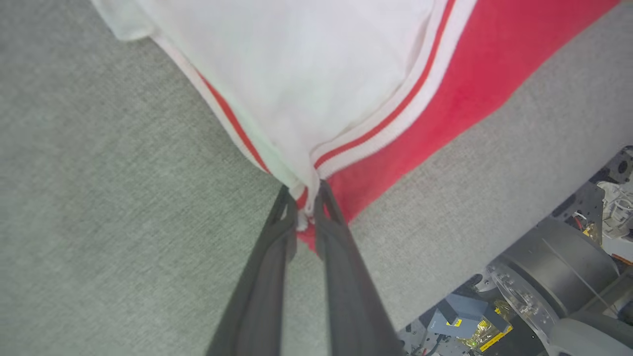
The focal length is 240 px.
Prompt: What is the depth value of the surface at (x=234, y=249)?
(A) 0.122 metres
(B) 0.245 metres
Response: (A)

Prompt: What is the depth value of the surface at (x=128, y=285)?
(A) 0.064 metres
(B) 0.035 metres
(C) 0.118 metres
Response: (C)

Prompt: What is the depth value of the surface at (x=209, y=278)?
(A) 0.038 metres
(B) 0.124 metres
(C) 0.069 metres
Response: (B)

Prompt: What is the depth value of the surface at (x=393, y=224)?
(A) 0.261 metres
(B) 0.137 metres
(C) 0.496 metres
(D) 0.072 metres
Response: (B)

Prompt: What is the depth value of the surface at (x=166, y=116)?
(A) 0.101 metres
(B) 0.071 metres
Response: (A)

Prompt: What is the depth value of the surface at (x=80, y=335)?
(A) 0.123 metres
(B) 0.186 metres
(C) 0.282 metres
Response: (A)

